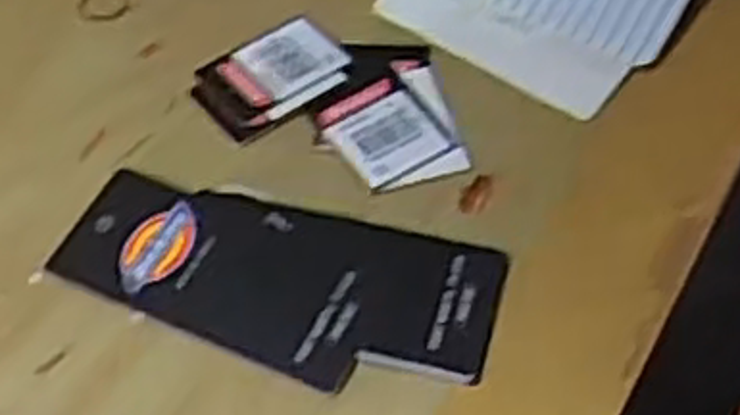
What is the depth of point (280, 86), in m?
0.48
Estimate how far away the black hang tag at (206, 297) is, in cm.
42.3
